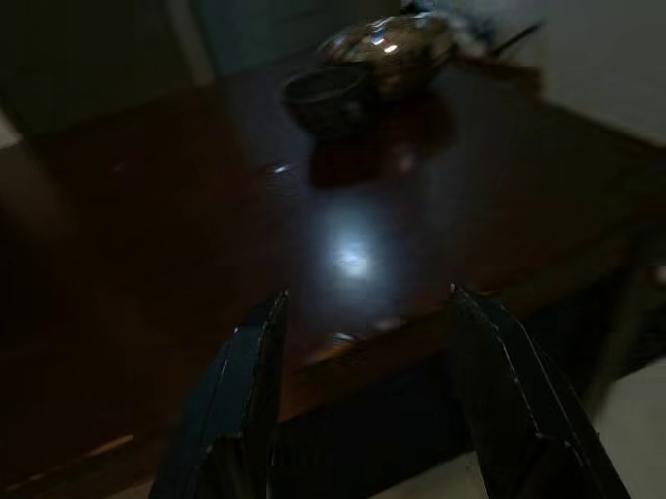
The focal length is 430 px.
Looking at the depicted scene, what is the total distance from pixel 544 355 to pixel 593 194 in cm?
30.1

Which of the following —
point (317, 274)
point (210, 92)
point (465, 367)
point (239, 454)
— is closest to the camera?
point (239, 454)

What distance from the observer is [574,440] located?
0.065 metres

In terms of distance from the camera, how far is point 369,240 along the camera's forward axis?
0.330 metres

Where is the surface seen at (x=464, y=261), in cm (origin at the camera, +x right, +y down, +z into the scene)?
(8.9, 0.9, 29.4)

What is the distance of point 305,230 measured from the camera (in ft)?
1.176

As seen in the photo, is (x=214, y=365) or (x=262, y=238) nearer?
(x=214, y=365)

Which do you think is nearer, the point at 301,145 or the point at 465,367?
the point at 465,367

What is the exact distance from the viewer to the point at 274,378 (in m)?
0.088

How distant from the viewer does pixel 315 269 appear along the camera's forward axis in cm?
31.3

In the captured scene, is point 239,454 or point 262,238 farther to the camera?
point 262,238

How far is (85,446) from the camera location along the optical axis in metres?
0.229

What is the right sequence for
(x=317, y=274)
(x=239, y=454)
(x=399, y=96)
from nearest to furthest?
(x=239, y=454), (x=317, y=274), (x=399, y=96)

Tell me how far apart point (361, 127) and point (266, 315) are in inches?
14.44

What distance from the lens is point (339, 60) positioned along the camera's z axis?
1.758ft

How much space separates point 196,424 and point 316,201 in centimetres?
33.1

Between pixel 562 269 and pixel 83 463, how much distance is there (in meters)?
0.307

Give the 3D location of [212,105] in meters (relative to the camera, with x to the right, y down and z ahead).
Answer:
(-0.220, -0.257, 0.760)

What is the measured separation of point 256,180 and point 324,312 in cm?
21.8

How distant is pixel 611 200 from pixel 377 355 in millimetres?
215

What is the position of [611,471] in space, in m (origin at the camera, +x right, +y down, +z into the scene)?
(0.041, 0.033, 0.063)

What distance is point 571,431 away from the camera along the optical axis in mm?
66

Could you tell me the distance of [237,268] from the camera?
333 millimetres
